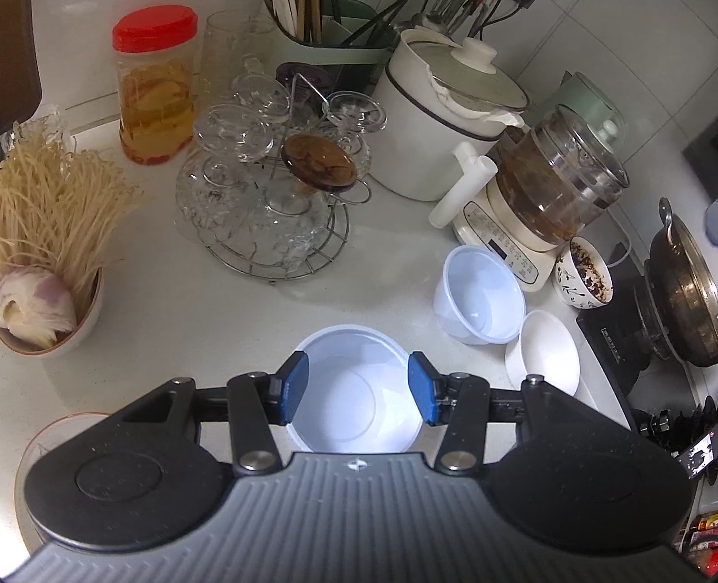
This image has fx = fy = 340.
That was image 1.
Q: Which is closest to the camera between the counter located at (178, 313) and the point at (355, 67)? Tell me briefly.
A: Should be the counter located at (178, 313).
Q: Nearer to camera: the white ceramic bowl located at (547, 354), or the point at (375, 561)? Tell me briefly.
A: It's the point at (375, 561).
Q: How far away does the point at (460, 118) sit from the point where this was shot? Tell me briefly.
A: Roughly 32 centimeters from the viewpoint.
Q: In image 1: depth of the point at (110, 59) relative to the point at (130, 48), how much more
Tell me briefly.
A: 4 centimeters farther.
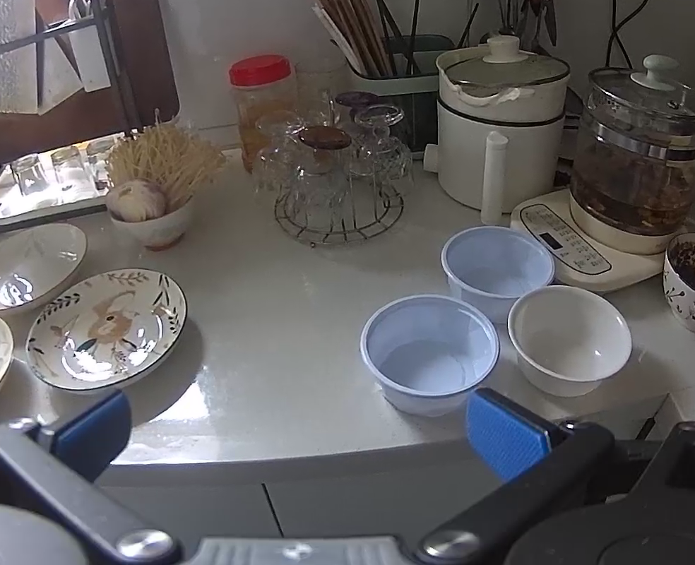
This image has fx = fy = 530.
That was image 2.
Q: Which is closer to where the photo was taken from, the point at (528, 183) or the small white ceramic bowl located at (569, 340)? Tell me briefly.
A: That's the small white ceramic bowl located at (569, 340).
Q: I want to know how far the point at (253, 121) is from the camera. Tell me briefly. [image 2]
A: Its depth is about 75 centimeters.
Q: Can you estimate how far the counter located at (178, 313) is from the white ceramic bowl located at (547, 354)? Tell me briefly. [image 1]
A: Best guess: 44 centimeters.
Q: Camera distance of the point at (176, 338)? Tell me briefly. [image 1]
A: About 26 centimeters.
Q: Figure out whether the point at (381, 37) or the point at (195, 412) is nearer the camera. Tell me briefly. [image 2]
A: That's the point at (195, 412).
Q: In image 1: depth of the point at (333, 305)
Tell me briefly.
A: It's about 34 centimeters away.
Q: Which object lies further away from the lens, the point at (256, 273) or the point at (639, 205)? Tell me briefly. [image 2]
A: The point at (256, 273), I'd say.
